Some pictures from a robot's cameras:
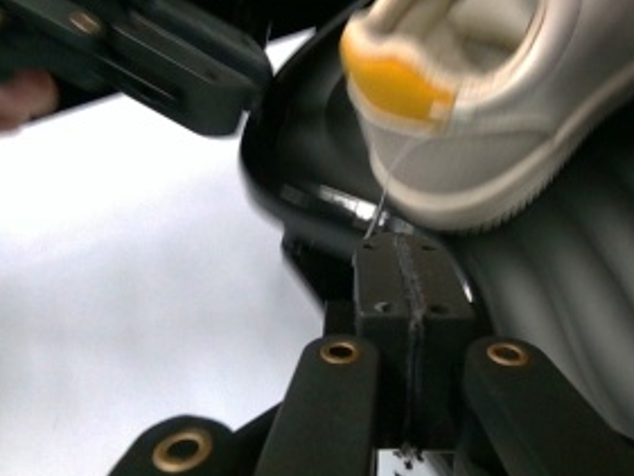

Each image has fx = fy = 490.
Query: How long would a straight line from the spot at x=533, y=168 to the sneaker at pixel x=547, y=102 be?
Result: Roughly 0.9 inches.
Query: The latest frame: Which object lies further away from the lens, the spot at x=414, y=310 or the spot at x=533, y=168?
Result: The spot at x=533, y=168.
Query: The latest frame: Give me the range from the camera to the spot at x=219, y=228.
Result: Roughly 13.6 inches.
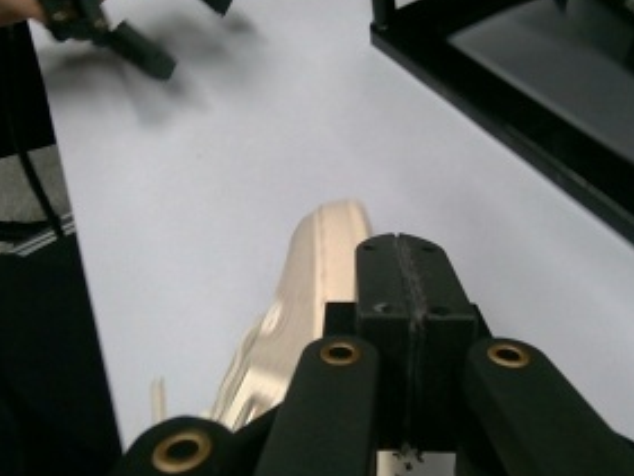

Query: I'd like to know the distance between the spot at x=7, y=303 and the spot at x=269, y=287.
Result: Roughly 8.9 inches.
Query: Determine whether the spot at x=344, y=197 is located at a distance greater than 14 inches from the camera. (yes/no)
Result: No.
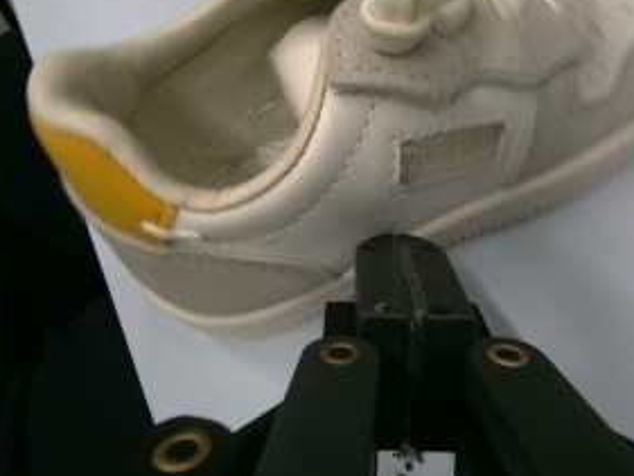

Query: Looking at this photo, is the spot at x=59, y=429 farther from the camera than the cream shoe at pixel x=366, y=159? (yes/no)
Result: Yes.
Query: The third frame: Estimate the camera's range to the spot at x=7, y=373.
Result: Roughly 9.2 inches.
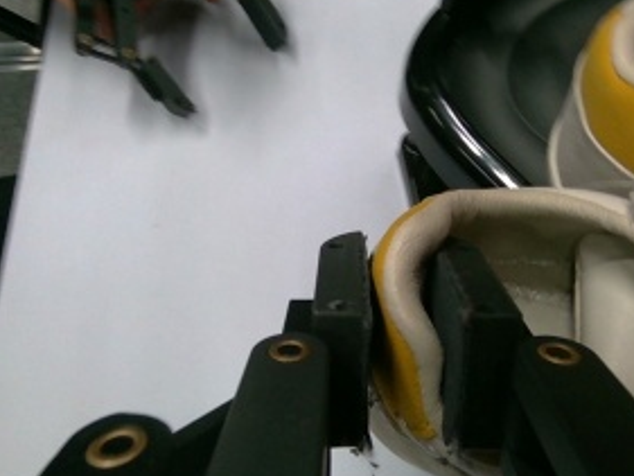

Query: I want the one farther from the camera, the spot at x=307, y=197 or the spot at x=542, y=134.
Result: The spot at x=307, y=197.
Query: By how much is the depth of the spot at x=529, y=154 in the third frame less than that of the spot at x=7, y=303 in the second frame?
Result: 9.3 inches.
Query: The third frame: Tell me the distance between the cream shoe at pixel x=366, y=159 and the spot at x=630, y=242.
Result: Roughly 2.8 inches.
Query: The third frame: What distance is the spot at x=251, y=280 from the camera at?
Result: Roughly 4.8 inches.
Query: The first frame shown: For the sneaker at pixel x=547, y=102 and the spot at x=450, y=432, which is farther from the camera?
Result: The sneaker at pixel x=547, y=102.
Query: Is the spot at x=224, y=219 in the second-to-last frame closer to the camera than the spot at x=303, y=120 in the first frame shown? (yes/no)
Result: Yes.
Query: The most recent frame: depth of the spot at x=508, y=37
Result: Roughly 8.0 inches.
